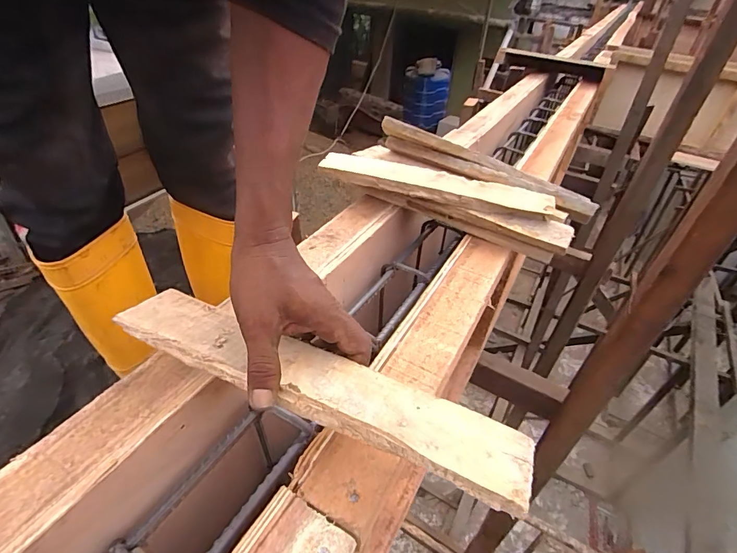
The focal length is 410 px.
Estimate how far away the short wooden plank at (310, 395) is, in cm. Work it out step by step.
Edges: (141, 302), (530, 485)
Real size ≈ 32.9 cm
Size in the image = √((530 - 141)² + (485 - 302)²) = 430 px
Distance = focal length · real size / size in the image = 410 · 32.9 / 430 = 31.4 cm
